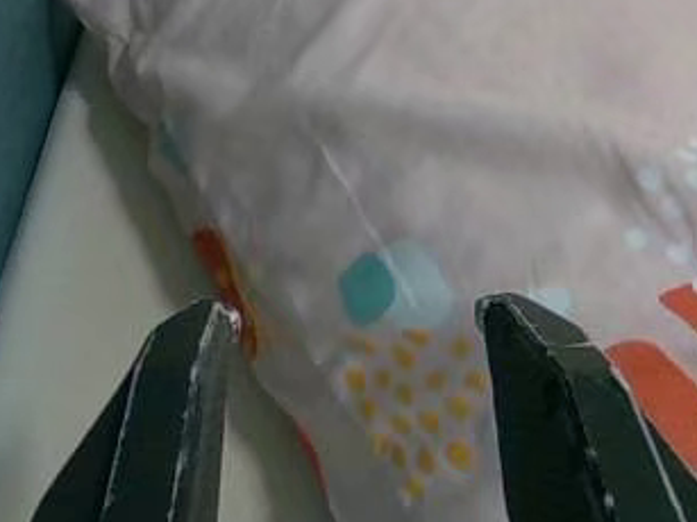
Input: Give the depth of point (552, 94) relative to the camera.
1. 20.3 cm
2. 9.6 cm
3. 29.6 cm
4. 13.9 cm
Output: 3
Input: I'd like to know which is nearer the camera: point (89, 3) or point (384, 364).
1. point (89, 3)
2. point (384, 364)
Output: 2
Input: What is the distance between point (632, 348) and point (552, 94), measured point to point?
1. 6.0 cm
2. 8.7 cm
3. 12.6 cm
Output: 2
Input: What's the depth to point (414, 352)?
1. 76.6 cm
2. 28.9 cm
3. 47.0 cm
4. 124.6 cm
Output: 2
